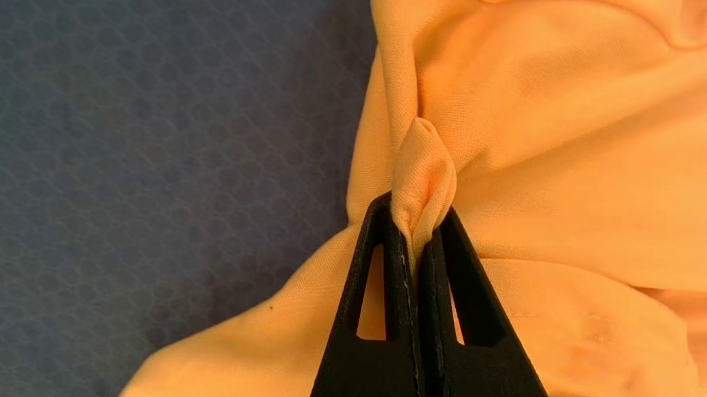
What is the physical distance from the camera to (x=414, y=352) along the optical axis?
80 mm

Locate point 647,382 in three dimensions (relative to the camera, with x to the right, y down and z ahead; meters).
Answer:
(0.093, 0.058, 0.133)

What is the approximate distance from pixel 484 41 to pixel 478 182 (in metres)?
0.040

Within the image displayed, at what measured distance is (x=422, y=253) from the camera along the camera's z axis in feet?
0.344

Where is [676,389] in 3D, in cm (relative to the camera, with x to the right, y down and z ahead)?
(10.4, 6.2, 13.4)

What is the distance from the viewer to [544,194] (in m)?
0.132

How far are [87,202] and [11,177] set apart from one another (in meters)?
0.026

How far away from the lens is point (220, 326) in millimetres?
142

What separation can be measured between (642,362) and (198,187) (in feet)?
0.503

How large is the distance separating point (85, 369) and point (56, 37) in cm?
11.4

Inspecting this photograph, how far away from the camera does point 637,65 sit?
12.4 cm

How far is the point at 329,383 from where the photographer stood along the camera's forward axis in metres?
0.075

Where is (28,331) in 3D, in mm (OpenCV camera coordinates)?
(-116, 47, 158)

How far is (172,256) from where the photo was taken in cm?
15.1

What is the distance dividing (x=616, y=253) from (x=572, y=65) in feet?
0.196

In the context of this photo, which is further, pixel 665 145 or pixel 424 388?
pixel 665 145

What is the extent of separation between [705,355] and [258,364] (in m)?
0.151

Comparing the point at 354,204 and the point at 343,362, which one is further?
the point at 354,204

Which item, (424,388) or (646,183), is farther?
(646,183)

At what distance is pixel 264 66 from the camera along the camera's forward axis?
14.4cm

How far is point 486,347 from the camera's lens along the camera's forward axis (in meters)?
0.079
